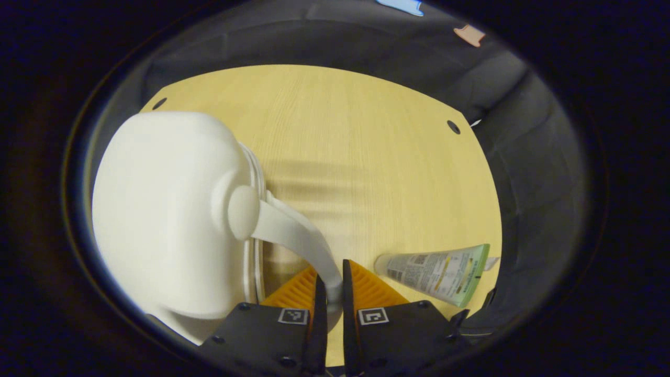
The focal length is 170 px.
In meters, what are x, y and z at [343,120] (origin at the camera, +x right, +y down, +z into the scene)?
(0.014, -0.132, 0.247)

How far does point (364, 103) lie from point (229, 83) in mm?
298

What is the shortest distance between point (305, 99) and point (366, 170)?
178mm

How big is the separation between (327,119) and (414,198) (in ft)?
0.634

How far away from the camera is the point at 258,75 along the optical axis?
25.1 centimetres

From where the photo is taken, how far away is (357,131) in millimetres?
246

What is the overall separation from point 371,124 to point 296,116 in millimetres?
124

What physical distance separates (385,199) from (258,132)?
0.213 metres

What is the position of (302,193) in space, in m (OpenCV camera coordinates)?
(-0.040, 0.002, 0.205)

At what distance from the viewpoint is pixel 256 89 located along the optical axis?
235 mm

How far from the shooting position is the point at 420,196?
9.28 inches

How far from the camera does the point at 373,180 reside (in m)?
0.229

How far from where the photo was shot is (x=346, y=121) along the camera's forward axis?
248 millimetres

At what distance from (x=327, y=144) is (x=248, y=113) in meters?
0.146

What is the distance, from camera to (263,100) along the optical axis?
229 millimetres

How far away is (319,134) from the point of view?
0.233m

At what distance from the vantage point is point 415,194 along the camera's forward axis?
23.5 cm

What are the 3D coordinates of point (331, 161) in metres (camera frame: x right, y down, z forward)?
(-0.004, -0.048, 0.225)
